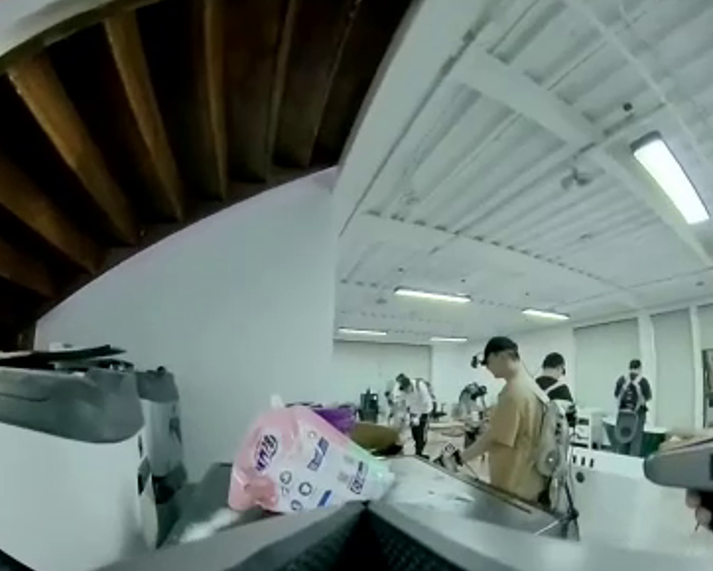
Please tell me the depth of the spot at pixel x=542, y=449 as seen from the camera. It's 1.12 m away.
Would you say the spot at pixel x=205, y=497 is behind the spot at pixel x=227, y=406, depth-wise, from the camera's view? (yes/no) no
Give the depth of the spot at pixel x=227, y=132 relative to the camera. 1.37 m.
Verify: the spot at pixel x=203, y=300 has smaller depth from the camera than the spot at pixel x=595, y=268. (yes/no) yes
